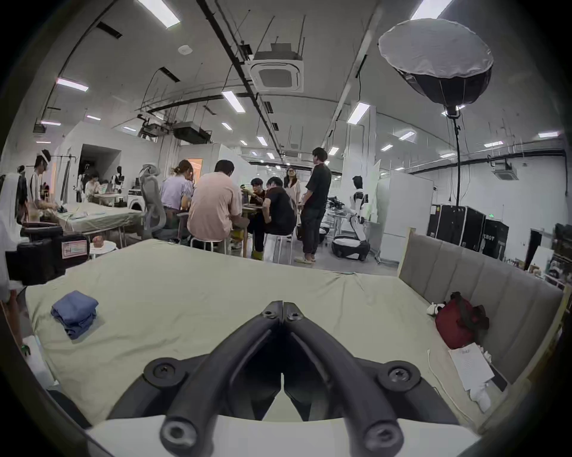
Query: Which is the closer of the two, the spot at pixel 206,252 or the spot at pixel 396,226?
Result: The spot at pixel 206,252
Query: Judging from the image, how far is the spot at pixel 177,241 from the spot at pixel 262,110? Measure in feet.
Result: 17 feet
Query: Which one's further back, the spot at pixel 327,103 or the spot at pixel 424,210?
Result: The spot at pixel 327,103
